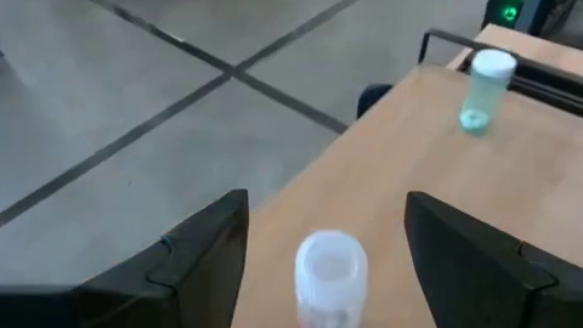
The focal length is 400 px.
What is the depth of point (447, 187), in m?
0.27
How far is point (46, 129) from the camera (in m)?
1.88
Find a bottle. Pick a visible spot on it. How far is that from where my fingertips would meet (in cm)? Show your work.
Where the fingertips would meet: pixel (335, 210), depth ≈ 11.0 cm
Bottle: pixel (494, 63), depth ≈ 27.2 cm
Ahead = object depth - fingertip depth = 27.2 - 11.0 = 16.2 cm
Right of the fingertips ≈ 12.6 cm
Down from the fingertips ≈ -7.3 cm
Distance = √(ahead² + right² + down²) = √(16.2² + 12.6² + (-7.3)²) = 21.8 cm
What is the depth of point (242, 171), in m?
1.61
